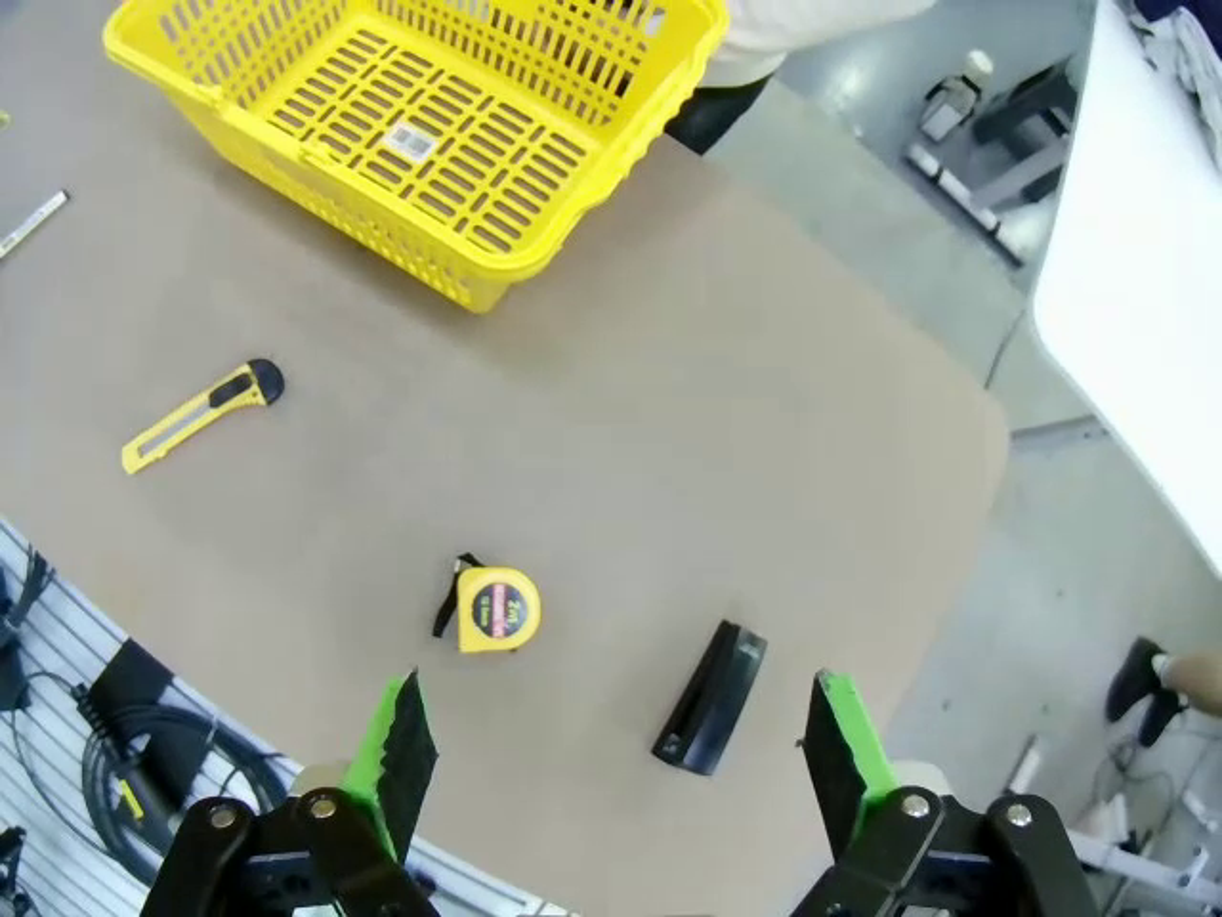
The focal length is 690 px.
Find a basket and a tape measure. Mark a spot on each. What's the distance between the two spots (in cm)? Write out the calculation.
Basket: at (451, 132), depth ≈ 51.4 cm
Tape measure: at (499, 606), depth ≈ 47.3 cm
Gap across the image ≈ 37.7 cm
Depth gap = 51.4 - 47.3 = 4.1 cm
Distance = √(gap across the image² + depth gap²) = √(37.7² + 4.1²) = 37.9 cm
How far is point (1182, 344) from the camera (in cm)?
75.4
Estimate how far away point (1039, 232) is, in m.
1.838
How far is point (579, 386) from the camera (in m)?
0.524
